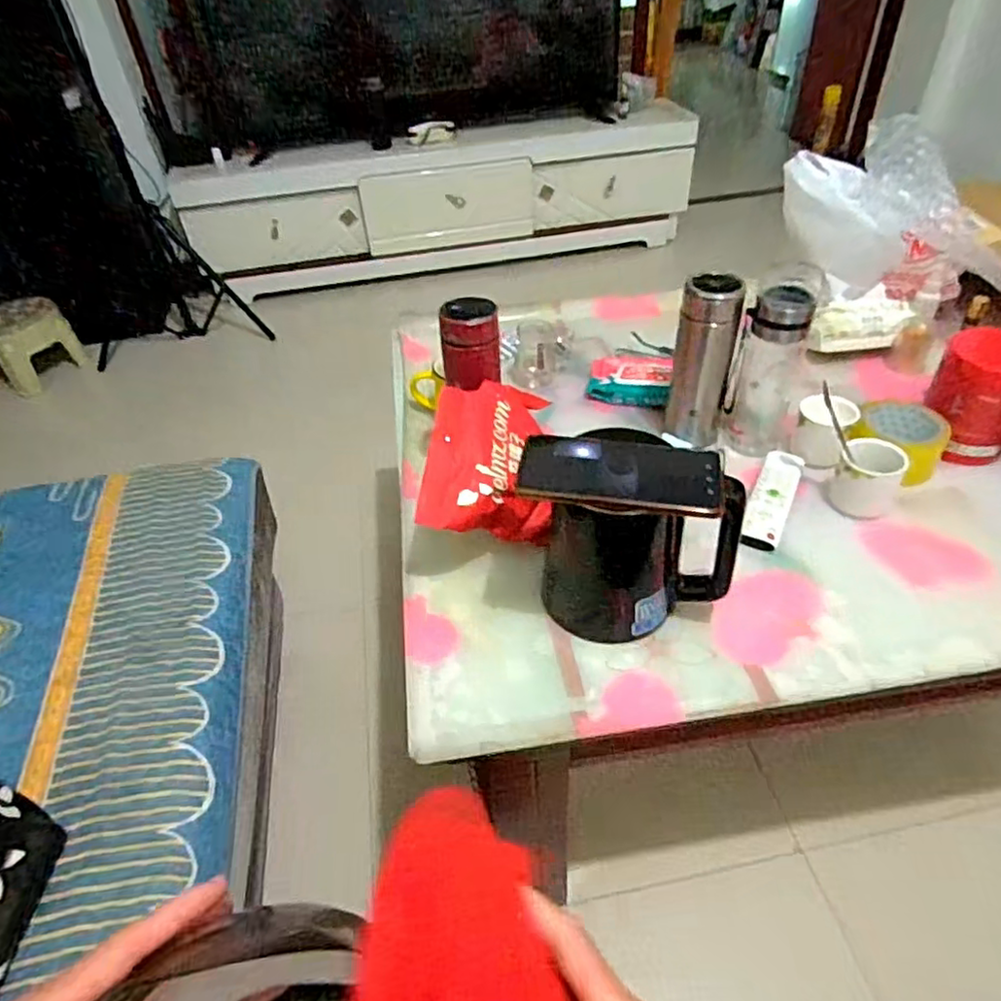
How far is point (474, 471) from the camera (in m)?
0.62
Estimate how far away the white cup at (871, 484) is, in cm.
71.4
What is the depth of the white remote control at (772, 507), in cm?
75.0
